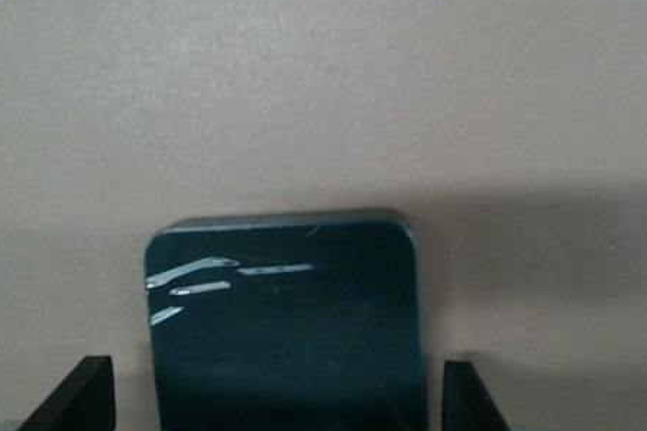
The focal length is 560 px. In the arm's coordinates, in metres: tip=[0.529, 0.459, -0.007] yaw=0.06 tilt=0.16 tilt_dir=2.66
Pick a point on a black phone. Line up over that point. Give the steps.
Black phone: at (285, 316)
Going straight down, the gripper lands at: (283, 373)
Offset right in the picture ≈ 0.004 m
Offset up in the picture ≈ 0.022 m
Picture right, in the arm's axes = (cos(yaw), sin(yaw)) = (cos(0.06), sin(0.06)) = (0.998, 0.060)
Picture up, in the arm's axes = (-sin(yaw), cos(yaw)) = (-0.060, 0.998)
Move = offset right × picture right + offset up × picture up = 0.004 × (0.998, 0.060) + 0.022 × (-0.060, 0.998) = (0.003, 0.022) m
New position = tip + move = (0.529, 0.459) + (0.003, 0.022) = (0.532, 0.481) m
Distance to move = √(0.003² + 0.022²) = 0.022 m
Lined up before moving (within 0.02 m)? 0.022 ≥ 0.02, so no
